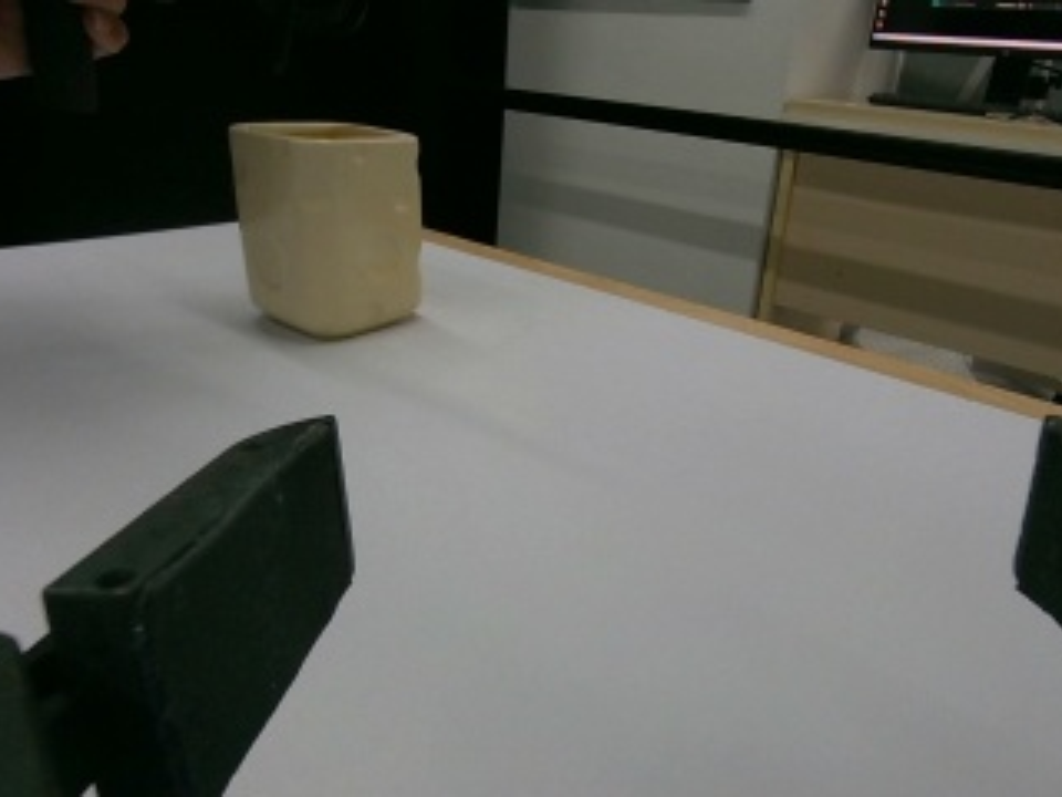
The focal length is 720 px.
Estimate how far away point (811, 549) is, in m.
0.27
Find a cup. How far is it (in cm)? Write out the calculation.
Pixel: (323, 174)
Edges: (240, 230), (419, 230)
Span in pixels = 419 - 240 = 179 px
Physical span ≈ 9.8 cm
Depth = focal length × physical span / span in pixels = 720 × 9.8 / 179 = 39.4 cm
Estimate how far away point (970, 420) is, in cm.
38.8
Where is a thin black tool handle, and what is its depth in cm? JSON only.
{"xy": [54, 41], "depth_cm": 32.7}
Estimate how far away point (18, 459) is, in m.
0.28
